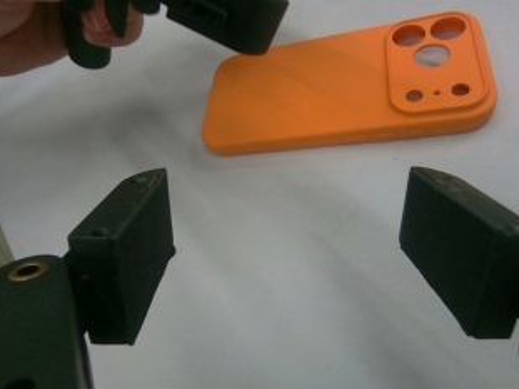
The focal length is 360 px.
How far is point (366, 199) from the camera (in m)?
0.171
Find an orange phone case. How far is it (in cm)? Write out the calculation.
Pixel: (386, 82)
Opposite edges: (204, 119), (489, 65)
Span in the image = √((489 − 204)² + (119 − 65)²) = 290 px
True span ≈ 15.2 cm
Distance = focal length × true span / span in the image = 360 × 15.2 / 290 = 18.9 cm
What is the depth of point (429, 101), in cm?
17.2
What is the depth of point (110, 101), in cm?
28.2
